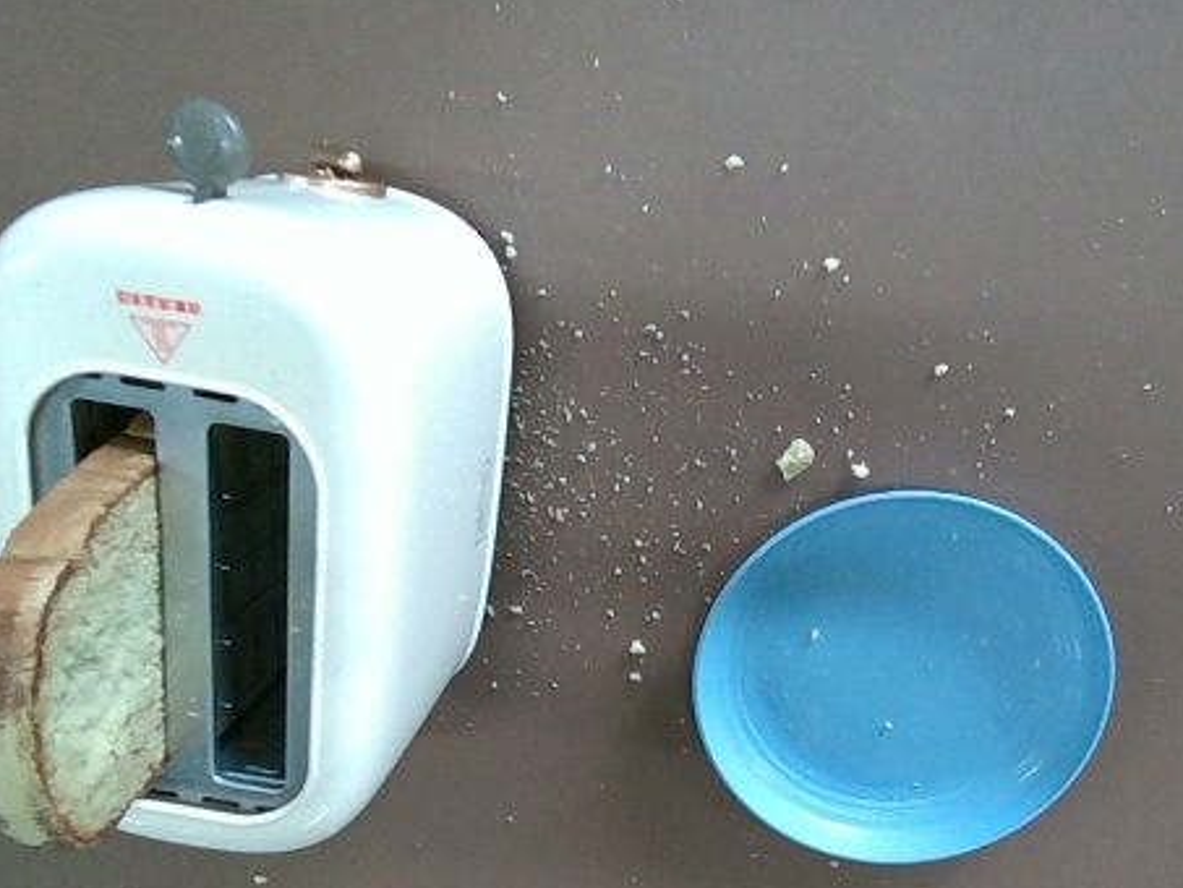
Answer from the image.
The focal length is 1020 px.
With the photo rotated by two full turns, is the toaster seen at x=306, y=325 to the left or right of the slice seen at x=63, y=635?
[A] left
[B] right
B
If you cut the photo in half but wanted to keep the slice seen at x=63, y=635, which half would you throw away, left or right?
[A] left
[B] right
B
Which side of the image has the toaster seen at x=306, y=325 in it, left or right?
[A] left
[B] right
A
